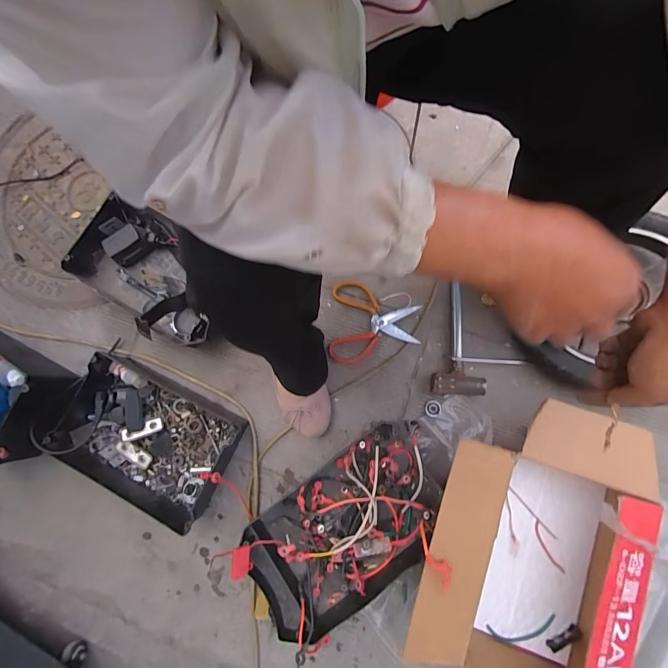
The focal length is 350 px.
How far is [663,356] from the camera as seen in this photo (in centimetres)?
27.6

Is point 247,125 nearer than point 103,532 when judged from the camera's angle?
Yes

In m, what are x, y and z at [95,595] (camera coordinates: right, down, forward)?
(-0.475, 0.522, 0.689)

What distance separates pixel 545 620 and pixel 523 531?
0.141 meters

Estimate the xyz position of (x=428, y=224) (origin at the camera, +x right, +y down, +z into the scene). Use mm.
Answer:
(56, -64, 204)

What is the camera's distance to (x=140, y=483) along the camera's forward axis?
2.302 ft

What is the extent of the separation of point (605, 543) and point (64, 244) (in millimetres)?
1277

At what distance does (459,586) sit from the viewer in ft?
1.626

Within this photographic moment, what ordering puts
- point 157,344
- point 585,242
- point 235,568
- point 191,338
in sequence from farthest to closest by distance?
1. point 157,344
2. point 191,338
3. point 235,568
4. point 585,242

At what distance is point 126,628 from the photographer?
68.3cm

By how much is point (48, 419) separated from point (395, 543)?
2.299ft

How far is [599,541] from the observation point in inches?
24.32

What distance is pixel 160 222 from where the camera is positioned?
0.778m

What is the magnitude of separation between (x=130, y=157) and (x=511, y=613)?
0.838 metres

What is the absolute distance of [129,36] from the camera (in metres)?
0.149

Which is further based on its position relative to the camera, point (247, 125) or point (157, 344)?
point (157, 344)

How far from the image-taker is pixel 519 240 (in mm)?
208

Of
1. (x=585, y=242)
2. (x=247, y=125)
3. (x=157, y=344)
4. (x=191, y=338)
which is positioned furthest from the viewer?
(x=157, y=344)

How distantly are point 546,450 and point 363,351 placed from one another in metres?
0.358

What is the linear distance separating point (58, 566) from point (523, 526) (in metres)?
0.910

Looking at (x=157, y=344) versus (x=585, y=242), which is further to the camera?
(x=157, y=344)

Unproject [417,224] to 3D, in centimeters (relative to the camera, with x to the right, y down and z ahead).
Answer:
(4.9, -6.5, 20.4)

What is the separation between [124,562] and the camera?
2.272 ft
